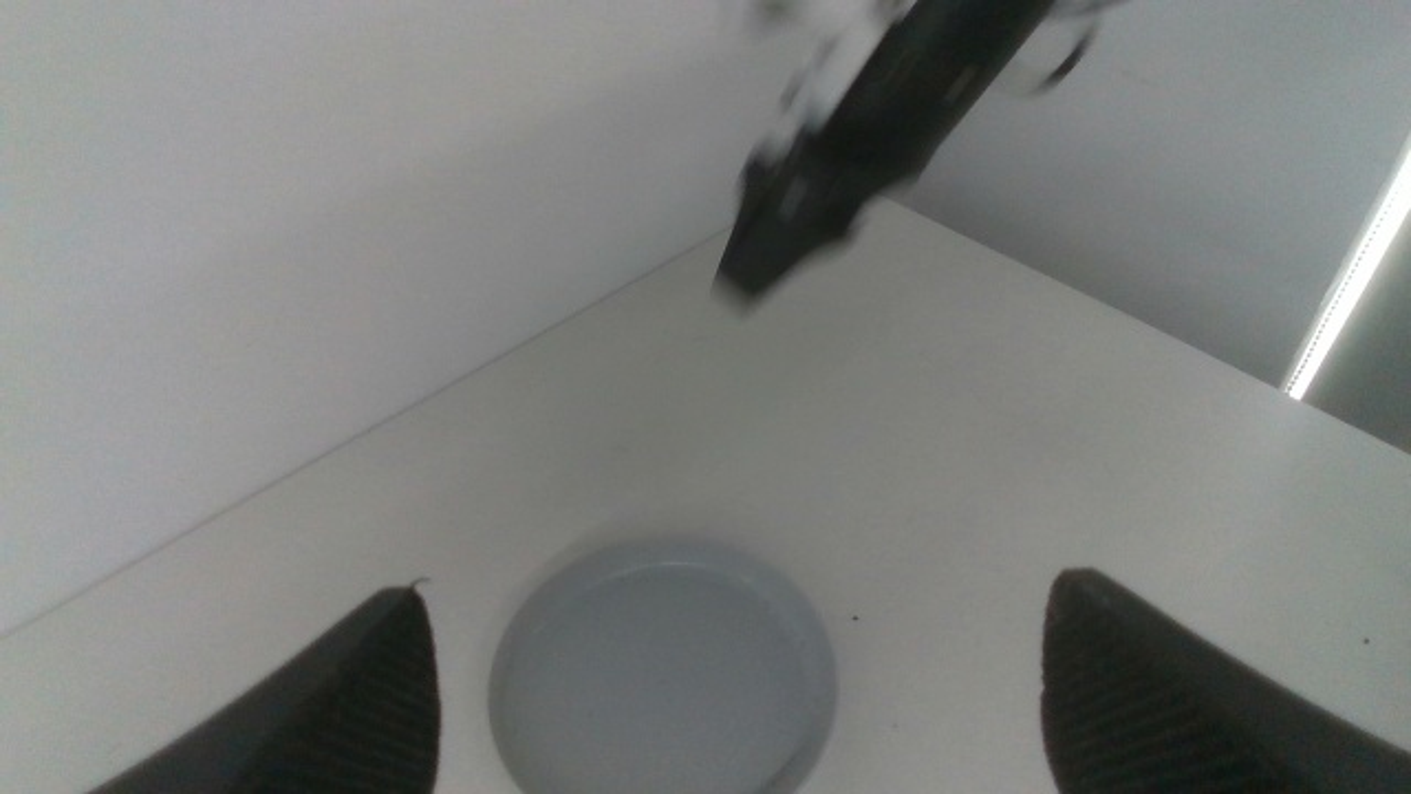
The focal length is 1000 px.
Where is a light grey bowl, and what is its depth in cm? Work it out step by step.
Location: (664, 680)
Opposite edges: (494, 667), (832, 667)
Apparent size = 832 - 494 = 338 px
Physical size ≈ 19.5 cm
Depth = focal length × physical size / apparent size = 1000 × 19.5 / 338 = 57.7 cm
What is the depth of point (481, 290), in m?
0.724
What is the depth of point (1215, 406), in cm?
71.3
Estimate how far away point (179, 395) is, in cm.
59.6
